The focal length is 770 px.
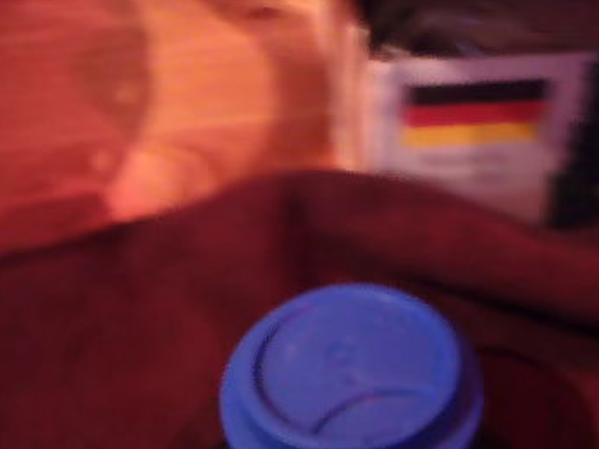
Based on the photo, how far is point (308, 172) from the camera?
15.8 cm

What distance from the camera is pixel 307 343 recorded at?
0.097 meters

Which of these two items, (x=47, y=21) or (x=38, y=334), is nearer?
(x=38, y=334)

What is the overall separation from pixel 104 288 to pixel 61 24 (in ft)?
0.378

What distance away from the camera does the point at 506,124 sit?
14.5 cm

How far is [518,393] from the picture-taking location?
14.3 cm

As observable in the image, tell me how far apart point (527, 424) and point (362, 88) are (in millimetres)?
69

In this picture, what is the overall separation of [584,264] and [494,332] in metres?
0.024

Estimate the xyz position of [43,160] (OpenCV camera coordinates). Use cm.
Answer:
(-6.4, -1.6, 19.7)

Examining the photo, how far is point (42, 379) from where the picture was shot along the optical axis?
14.6 cm

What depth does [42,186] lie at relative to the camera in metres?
0.191

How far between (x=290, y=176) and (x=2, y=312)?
6.2 cm

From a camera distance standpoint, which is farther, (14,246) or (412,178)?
(14,246)

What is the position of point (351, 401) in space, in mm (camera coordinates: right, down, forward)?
(6, 21, 91)

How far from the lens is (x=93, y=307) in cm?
15.3

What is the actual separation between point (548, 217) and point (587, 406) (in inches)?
1.64

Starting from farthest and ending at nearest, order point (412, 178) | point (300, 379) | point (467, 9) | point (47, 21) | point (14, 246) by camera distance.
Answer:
point (47, 21) → point (14, 246) → point (412, 178) → point (467, 9) → point (300, 379)

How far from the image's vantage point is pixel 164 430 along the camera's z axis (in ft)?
0.455

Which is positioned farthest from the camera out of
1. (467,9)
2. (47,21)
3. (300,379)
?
(47,21)

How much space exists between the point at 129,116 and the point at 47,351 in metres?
0.080

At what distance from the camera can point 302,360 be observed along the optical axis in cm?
9.5

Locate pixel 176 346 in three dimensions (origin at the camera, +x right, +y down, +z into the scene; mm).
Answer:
(-23, 23, 148)

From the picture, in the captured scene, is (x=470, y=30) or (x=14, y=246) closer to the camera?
(x=470, y=30)
